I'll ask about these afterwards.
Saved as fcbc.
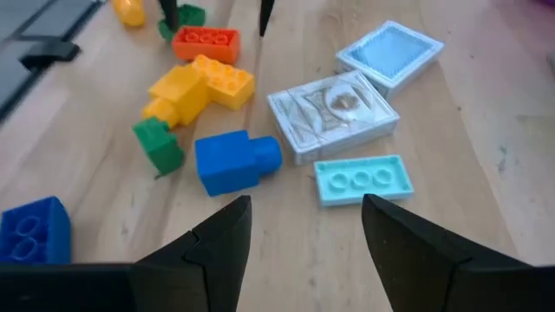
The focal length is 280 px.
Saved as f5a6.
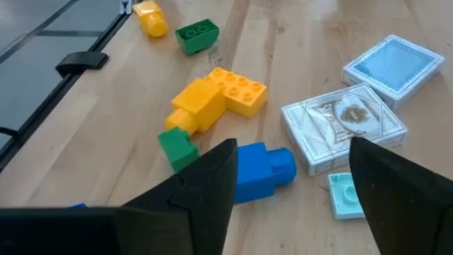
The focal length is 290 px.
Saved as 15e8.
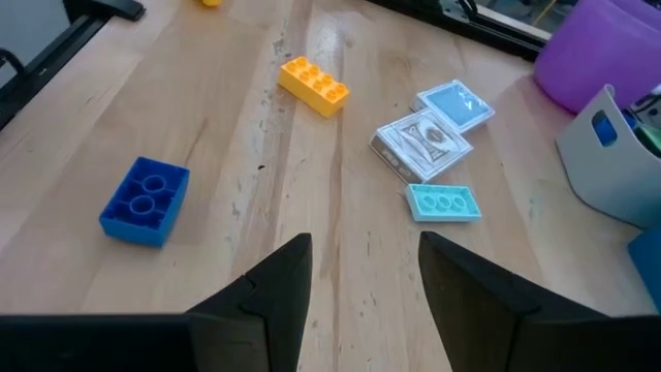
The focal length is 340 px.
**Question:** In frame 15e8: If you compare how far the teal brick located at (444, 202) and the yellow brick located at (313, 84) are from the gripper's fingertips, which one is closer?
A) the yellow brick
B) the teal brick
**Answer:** B

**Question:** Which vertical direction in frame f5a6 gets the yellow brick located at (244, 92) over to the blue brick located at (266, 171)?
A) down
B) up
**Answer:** A

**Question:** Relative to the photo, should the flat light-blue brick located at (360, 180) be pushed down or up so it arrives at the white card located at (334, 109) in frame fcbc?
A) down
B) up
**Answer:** B

